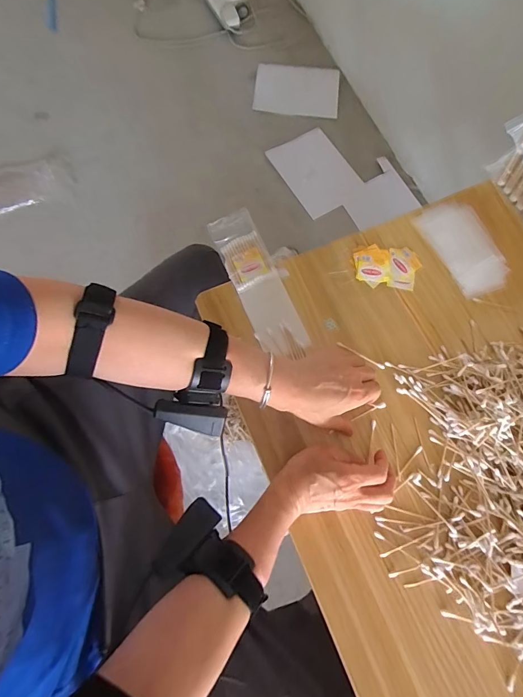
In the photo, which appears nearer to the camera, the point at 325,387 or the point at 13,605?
the point at 13,605

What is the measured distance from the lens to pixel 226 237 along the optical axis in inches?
21.27

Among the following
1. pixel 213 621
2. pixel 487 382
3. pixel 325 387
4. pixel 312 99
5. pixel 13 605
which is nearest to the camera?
pixel 13 605

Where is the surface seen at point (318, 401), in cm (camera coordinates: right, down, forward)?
(6.7, 5.5, 40.1)

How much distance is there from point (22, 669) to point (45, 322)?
0.279m

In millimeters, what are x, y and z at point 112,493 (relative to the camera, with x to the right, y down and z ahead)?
(-172, 170, 479)

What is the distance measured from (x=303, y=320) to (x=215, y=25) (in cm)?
178.2

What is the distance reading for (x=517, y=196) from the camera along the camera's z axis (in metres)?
0.511

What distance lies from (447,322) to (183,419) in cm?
37.8

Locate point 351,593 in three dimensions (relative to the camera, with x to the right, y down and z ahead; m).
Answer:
(0.107, 0.273, 0.425)

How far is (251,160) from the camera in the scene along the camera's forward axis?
1236 millimetres

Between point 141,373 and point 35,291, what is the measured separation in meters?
0.105

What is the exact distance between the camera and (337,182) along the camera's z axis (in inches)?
44.01

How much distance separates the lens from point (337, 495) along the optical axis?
40.0 centimetres

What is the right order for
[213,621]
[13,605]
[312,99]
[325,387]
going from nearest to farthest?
[13,605], [213,621], [325,387], [312,99]

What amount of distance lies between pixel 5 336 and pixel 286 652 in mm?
471

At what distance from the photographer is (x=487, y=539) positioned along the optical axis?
1.363ft

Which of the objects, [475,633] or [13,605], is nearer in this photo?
[13,605]

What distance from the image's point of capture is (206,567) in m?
0.351

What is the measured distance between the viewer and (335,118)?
4.072 feet

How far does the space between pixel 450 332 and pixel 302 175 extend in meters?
0.862

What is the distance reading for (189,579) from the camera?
354 millimetres

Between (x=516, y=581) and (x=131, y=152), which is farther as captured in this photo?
(x=131, y=152)
